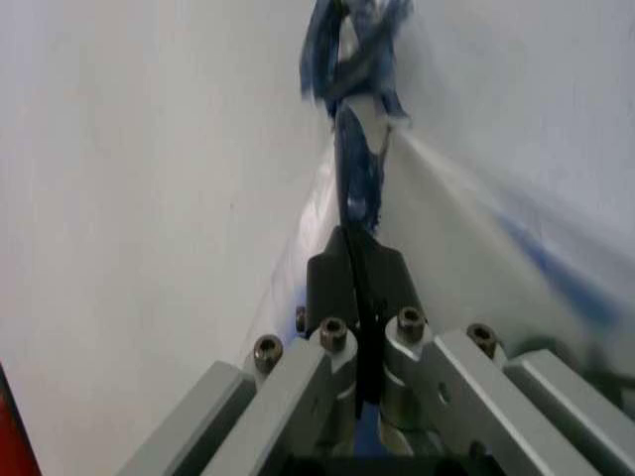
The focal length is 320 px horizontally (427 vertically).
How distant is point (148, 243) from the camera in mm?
330

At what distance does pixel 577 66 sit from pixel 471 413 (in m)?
0.153

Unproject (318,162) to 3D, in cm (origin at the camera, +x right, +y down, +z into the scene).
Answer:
(0.4, -4.1, 22.2)

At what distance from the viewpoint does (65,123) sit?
1.186ft

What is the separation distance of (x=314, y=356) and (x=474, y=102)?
0.498 ft

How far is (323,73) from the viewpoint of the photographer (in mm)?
169

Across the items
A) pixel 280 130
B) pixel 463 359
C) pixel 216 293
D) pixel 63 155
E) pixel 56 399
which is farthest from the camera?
pixel 56 399

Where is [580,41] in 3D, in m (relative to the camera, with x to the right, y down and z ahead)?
(0.125, -0.070, 0.149)

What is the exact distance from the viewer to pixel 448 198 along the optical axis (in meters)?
0.176

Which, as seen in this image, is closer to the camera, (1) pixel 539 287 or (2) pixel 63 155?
(1) pixel 539 287

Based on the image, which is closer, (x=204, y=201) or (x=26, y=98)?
(x=204, y=201)

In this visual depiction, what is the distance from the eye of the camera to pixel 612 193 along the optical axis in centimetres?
15.3

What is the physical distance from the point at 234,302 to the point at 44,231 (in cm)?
33.7

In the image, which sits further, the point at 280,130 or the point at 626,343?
the point at 280,130

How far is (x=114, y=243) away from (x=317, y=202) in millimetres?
264

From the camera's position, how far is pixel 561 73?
0.506 feet

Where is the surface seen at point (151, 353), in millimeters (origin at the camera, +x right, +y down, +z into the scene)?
(-184, 96, 364)

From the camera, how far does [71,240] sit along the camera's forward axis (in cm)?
40.4

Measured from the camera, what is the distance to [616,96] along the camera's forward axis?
14.7 cm

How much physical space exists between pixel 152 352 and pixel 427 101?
13.49 inches

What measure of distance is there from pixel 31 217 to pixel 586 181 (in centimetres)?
60.3

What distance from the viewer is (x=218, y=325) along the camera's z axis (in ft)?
0.986

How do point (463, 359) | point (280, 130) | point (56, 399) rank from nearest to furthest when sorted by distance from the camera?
1. point (463, 359)
2. point (280, 130)
3. point (56, 399)
